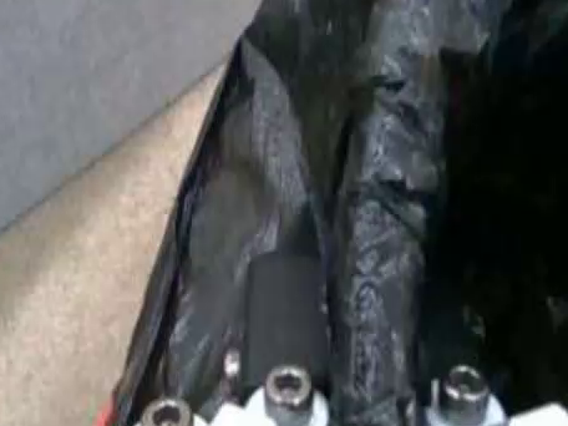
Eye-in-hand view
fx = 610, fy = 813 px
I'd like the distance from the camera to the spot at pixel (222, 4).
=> 60.6 centimetres
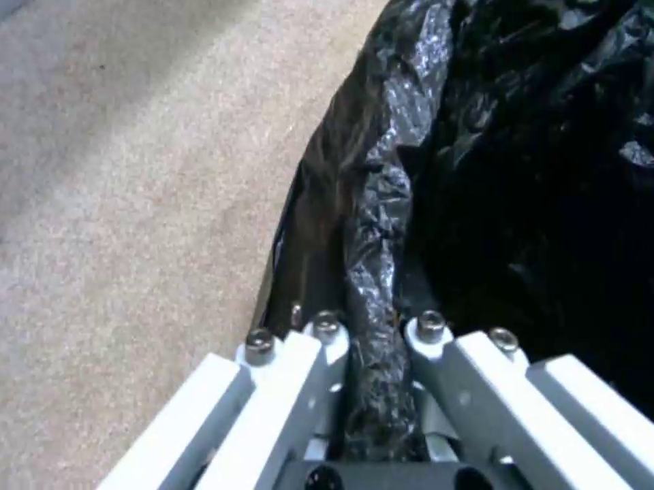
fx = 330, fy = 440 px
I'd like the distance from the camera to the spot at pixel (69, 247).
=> 29.4 centimetres
